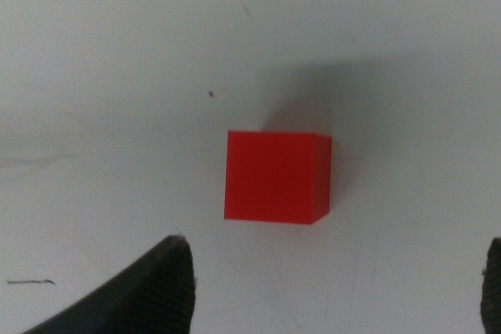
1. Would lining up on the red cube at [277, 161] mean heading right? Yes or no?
no
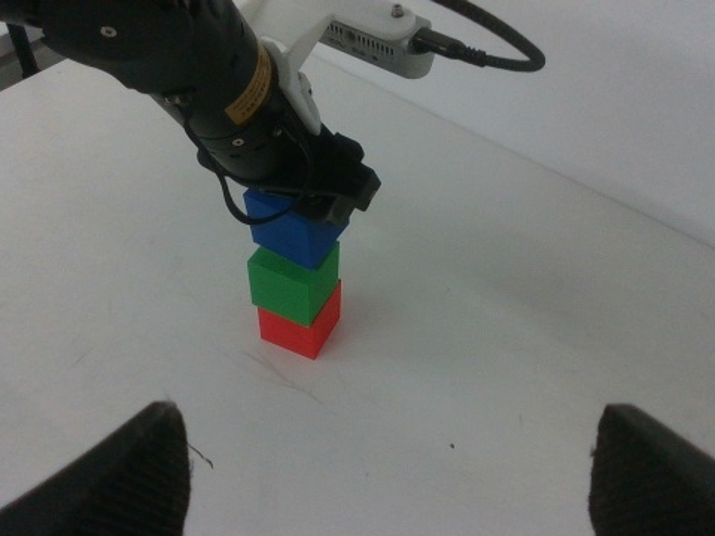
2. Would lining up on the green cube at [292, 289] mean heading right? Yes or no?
no
